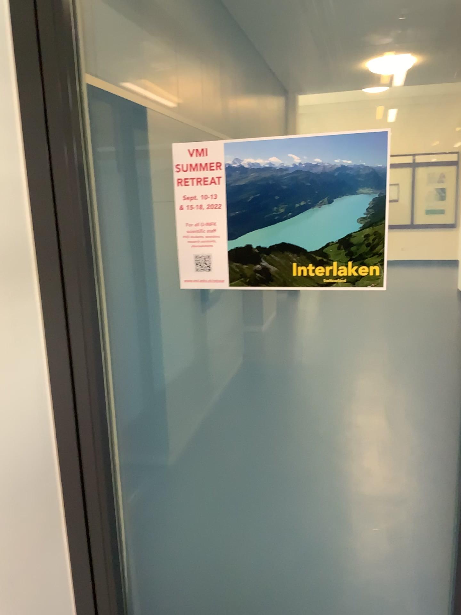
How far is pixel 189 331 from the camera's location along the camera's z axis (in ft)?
11.6

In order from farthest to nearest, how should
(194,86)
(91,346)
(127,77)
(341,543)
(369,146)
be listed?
(194,86) → (127,77) → (341,543) → (91,346) → (369,146)

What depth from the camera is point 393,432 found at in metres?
3.48

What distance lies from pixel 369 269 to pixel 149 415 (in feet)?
7.87

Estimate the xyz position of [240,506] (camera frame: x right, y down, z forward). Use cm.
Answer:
(6, 107, 268)

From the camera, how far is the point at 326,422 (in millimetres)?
3664

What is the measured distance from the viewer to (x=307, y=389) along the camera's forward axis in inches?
169

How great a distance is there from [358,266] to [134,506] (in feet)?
7.34

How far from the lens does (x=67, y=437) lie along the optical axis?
3.96 ft

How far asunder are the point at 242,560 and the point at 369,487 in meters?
0.91

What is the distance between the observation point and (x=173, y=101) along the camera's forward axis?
314 centimetres

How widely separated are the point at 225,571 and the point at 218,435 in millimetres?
1337

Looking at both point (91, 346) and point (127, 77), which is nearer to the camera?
point (91, 346)

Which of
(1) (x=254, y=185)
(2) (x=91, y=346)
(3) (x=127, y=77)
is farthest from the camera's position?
(3) (x=127, y=77)

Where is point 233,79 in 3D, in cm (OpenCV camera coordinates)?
(3, -193, 449)

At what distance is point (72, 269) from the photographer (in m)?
1.10

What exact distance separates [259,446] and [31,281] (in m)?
2.52

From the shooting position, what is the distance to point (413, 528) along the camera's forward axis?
97.4 inches

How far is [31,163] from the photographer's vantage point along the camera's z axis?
1.09 meters

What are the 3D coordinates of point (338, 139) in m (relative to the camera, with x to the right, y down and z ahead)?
(0.21, -0.30, 0.97)

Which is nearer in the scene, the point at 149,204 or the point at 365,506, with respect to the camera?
the point at 365,506

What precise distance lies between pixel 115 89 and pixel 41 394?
1710 millimetres
